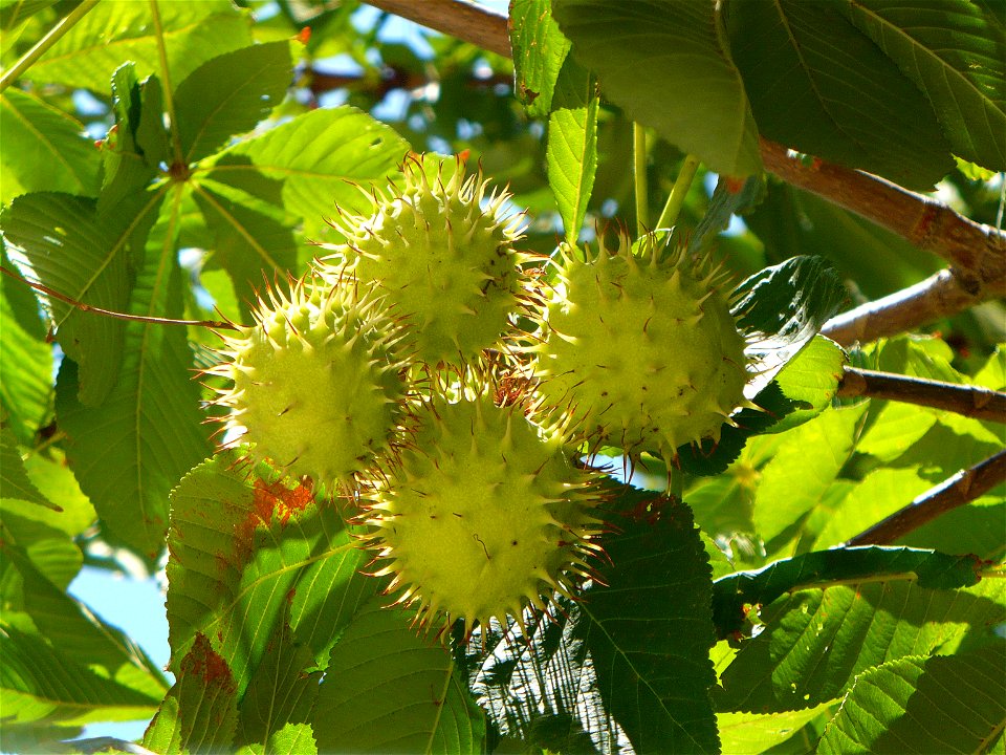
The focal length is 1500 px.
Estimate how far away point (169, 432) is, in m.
0.46
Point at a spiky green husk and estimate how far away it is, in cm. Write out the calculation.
Position in the image: (481, 515)
Endpoints: (418, 618), (544, 433)
Span in the image = sqrt((544 - 418)**2 + (618 - 433)**2) = 224 px
Actual span ~ 5.1 cm
Depth = focal length * actual span / span in the image = 1500 * 5.1 / 224 = 34.2 cm
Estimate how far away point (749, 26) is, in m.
0.35
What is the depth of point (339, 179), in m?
0.46
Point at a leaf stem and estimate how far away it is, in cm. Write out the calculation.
Position in the image: (640, 178)
Endpoints: (638, 124), (642, 234)
Span in the image = sqrt((642 - 638)**2 + (234 - 124)**2) = 110 px
Actual span ~ 2.9 cm
Depth = focal length * actual span / span in the image = 1500 * 2.9 / 110 = 39.5 cm
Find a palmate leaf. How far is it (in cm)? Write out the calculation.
Position in the image: (138, 406)
Endpoints: (123, 538), (176, 189)
Span in the image = sqrt((176 - 123)**2 + (538 - 189)**2) = 353 px
Actual span ~ 10.8 cm
Depth = focal length * actual span / span in the image = 1500 * 10.8 / 353 = 45.9 cm
